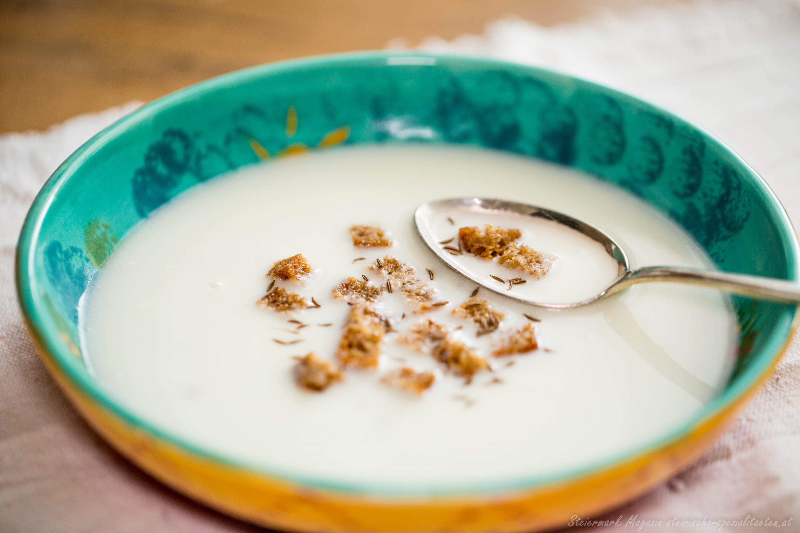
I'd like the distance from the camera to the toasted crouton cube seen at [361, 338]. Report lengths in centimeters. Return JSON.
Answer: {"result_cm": 24.9}
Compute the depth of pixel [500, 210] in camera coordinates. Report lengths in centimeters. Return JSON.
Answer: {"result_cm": 30.8}
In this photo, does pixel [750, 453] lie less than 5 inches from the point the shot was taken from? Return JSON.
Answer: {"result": false}
